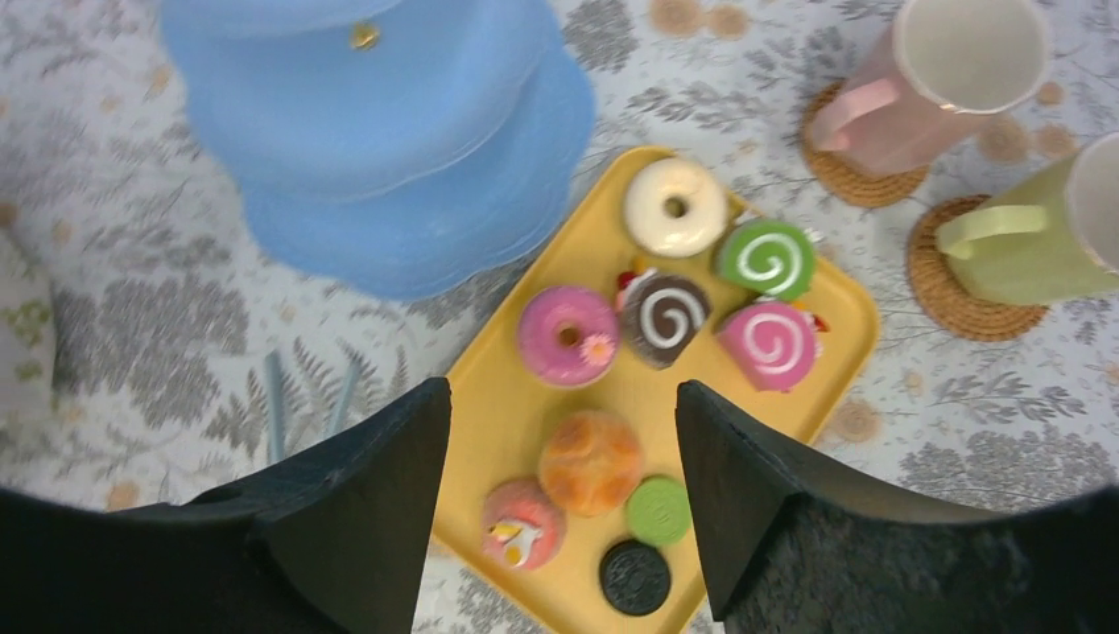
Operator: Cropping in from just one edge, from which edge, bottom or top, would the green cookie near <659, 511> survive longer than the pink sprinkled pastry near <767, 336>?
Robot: top
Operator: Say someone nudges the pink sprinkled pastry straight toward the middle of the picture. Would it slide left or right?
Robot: left
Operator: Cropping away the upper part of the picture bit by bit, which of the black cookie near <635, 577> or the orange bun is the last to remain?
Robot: the black cookie
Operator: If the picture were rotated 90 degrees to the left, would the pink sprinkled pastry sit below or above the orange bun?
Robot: above
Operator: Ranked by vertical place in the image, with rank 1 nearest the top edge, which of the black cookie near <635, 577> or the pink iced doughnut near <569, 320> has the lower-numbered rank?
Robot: the pink iced doughnut
